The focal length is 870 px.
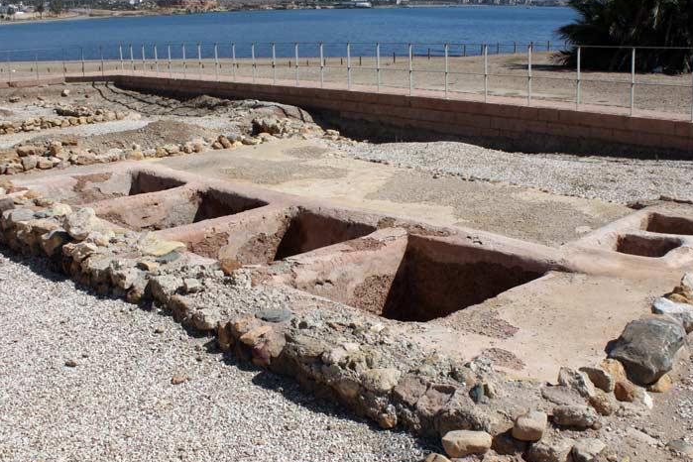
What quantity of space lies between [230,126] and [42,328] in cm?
1255

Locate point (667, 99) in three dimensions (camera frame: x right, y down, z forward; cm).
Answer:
(650, -266, 1770)

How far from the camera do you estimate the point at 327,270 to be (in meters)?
7.64

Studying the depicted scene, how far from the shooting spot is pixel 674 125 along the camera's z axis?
44.6 ft

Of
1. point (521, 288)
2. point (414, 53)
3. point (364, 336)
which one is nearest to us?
point (364, 336)

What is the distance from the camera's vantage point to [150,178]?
39.4 ft

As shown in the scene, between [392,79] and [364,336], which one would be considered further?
[392,79]

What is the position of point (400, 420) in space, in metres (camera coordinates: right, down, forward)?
(0.30, 1.07, 4.88)

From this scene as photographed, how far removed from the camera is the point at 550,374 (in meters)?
5.27

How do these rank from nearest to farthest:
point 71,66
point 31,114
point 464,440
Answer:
point 464,440 → point 31,114 → point 71,66

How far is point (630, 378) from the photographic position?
5.24m

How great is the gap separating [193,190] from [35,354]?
4939 millimetres

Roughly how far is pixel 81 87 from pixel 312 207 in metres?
20.5

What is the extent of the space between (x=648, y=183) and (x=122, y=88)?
20102 mm

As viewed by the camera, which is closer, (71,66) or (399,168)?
(399,168)

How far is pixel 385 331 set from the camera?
18.8 feet

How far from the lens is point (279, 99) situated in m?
21.5

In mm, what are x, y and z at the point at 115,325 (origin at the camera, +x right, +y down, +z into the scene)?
(-1770, 725, 6669)

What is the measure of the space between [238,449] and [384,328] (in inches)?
58.4

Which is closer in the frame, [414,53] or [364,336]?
[364,336]

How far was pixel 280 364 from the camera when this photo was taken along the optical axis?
5595mm

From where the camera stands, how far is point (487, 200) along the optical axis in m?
10.2

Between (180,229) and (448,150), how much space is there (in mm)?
6676
